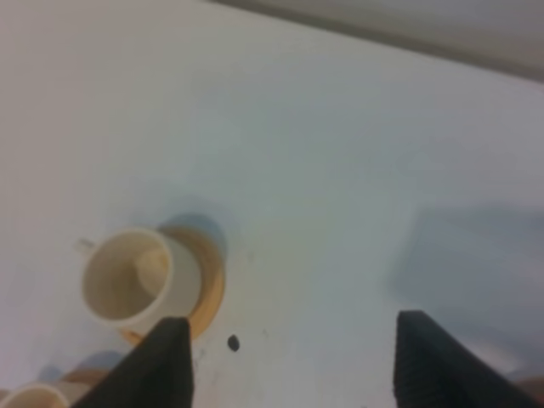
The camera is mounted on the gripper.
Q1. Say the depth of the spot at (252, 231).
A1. Roughly 11.9in from the viewpoint.

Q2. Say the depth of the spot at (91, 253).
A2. Roughly 11.3in from the viewpoint.

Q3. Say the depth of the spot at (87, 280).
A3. Roughly 11.1in from the viewpoint.

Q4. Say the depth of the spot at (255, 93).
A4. Roughly 13.3in from the viewpoint.

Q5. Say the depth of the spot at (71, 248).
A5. Roughly 13.3in from the viewpoint.

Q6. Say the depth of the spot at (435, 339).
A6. Roughly 3.9in from the viewpoint.

